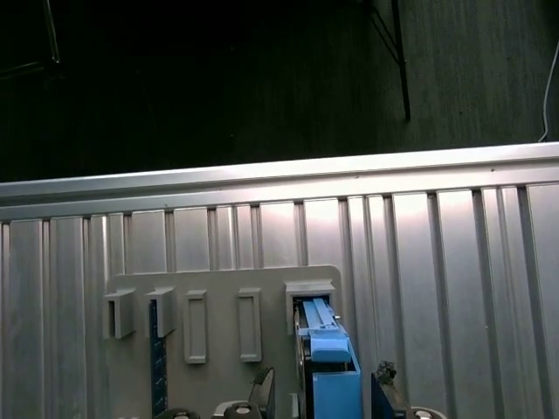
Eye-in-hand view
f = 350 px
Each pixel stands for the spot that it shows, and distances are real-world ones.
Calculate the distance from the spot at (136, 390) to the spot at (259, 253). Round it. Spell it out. sixteen centimetres
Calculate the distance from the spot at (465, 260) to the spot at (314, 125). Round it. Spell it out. eighty-four centimetres
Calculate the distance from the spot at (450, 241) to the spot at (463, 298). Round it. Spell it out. five centimetres
